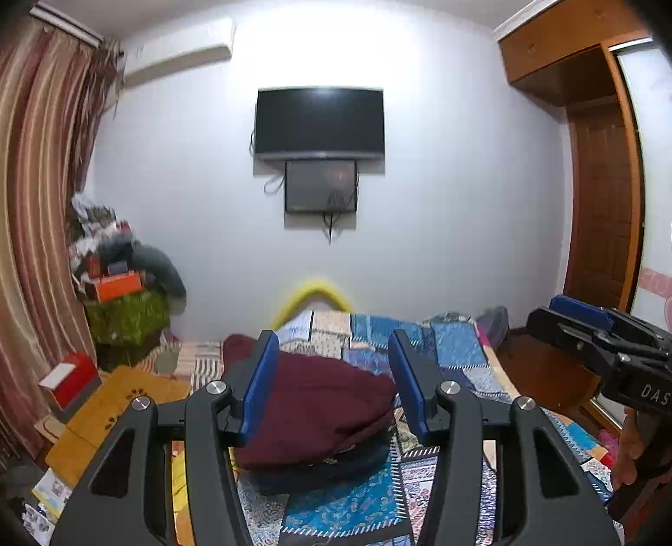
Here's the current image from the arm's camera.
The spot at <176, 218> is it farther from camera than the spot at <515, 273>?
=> No
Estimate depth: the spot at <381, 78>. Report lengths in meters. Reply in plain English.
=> Looking through the camera, the spot at <381, 78> is about 1.30 m away.
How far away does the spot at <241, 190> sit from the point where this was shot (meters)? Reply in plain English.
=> The distance from the camera to the spot at <241, 190> comes out to 1.41 m.
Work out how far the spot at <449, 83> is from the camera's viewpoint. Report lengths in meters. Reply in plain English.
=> Seen from the camera, the spot at <449, 83> lies at a depth of 1.33 m.
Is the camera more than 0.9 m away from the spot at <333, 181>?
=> Yes
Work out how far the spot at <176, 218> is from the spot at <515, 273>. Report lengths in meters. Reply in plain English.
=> The straight-line distance between the spot at <176, 218> and the spot at <515, 273> is 2.40 m.
